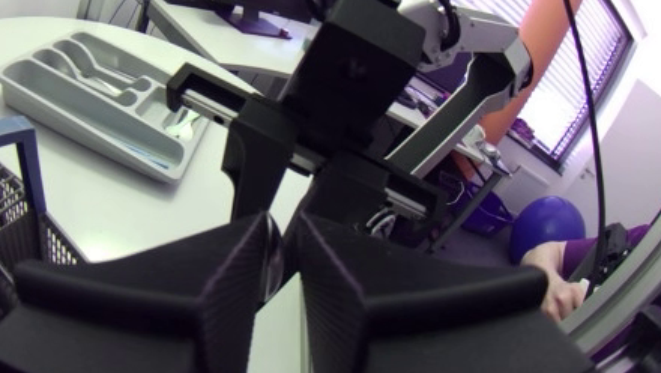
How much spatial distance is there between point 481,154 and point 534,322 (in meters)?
1.835

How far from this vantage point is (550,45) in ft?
6.282

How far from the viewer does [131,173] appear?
43.3 centimetres

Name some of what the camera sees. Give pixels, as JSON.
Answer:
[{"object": "organizer", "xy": [107, 97]}]

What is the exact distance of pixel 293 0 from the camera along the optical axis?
4.357 feet

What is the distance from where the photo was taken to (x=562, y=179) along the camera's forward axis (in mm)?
3101

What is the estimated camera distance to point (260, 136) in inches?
5.63

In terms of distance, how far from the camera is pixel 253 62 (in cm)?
103.4

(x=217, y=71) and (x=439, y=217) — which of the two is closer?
(x=439, y=217)

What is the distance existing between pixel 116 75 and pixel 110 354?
2.187ft

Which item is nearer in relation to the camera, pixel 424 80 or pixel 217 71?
pixel 217 71

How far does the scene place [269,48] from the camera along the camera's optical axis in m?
1.229

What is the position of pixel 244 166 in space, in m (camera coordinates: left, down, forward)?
(0.037, -0.008, 0.144)

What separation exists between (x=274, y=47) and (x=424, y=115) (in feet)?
2.799

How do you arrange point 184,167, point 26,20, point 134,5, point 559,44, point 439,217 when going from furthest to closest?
1. point 559,44
2. point 134,5
3. point 26,20
4. point 184,167
5. point 439,217

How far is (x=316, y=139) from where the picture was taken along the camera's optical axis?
161 millimetres

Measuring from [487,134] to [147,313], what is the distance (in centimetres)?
247.4

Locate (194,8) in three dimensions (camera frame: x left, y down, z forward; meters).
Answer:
(0.552, -0.729, 1.184)
